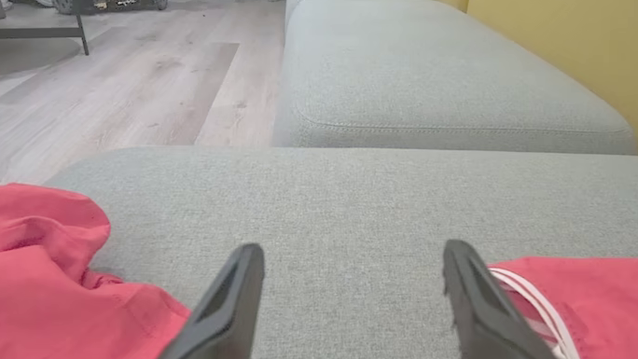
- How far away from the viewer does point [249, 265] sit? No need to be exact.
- 95 mm or so.
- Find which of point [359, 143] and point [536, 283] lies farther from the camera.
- Point [359, 143].
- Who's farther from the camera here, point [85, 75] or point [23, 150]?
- Point [85, 75], I'd say.
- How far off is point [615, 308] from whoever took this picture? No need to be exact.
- Close to 223 mm.
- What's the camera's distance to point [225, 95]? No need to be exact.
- About 1717 mm from the camera.
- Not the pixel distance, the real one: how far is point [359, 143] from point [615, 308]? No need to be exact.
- Roughly 456 mm in a straight line.
